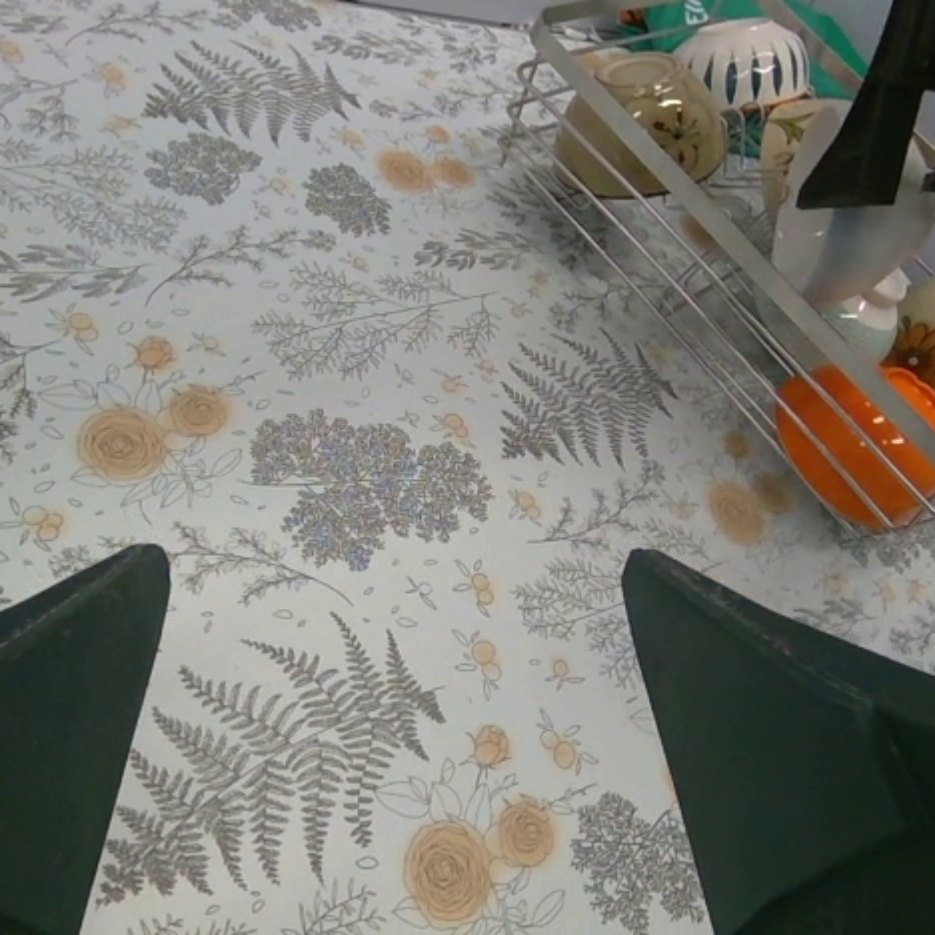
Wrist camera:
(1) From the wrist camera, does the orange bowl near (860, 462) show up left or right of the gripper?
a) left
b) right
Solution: b
